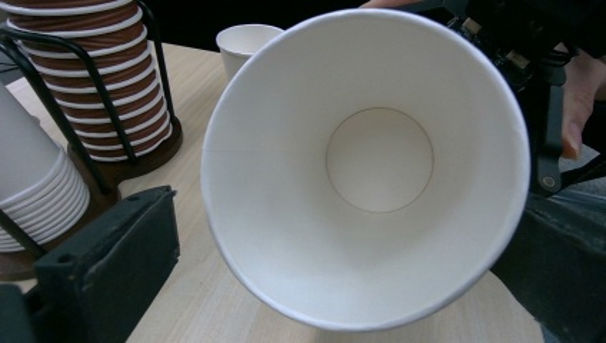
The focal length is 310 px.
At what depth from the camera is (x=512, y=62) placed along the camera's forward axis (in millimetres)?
146

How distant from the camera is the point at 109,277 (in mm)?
61

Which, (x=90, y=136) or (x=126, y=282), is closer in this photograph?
(x=126, y=282)

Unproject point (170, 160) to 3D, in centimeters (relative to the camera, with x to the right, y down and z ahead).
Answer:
(-13.2, -1.1, 30.9)

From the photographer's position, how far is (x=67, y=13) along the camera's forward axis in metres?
0.200

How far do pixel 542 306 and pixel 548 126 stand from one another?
0.103 m

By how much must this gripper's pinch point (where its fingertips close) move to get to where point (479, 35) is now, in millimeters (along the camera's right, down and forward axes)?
(77, -74, 37)

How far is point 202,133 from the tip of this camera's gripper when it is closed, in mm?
264

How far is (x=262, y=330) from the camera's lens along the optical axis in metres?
0.202

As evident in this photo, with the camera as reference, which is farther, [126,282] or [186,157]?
[186,157]

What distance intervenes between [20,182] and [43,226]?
0.127 ft

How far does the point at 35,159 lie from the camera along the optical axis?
0.201 meters

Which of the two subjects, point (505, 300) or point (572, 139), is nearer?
point (572, 139)

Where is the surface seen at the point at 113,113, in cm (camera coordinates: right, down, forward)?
(-15.1, -4.7, 24.6)

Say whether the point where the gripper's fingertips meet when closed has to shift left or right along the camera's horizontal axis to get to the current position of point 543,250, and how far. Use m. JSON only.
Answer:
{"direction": "right", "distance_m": 0.043}

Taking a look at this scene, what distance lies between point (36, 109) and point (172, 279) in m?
0.298

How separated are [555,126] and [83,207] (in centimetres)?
31.0

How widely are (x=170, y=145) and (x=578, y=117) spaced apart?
30.9 centimetres

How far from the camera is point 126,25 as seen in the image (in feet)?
0.746

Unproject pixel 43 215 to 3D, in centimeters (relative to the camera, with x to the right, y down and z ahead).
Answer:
(-18.0, 3.0, 21.3)

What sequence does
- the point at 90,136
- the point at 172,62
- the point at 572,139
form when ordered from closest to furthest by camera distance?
the point at 572,139
the point at 90,136
the point at 172,62

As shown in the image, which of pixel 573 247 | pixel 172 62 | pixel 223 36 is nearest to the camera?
pixel 573 247

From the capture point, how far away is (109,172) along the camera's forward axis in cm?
27.7

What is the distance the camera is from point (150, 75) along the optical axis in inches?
10.63

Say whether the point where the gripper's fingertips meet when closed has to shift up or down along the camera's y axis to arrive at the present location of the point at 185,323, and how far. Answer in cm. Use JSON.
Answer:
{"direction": "down", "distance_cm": 9.2}

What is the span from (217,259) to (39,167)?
0.134 metres

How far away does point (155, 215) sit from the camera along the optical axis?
77mm
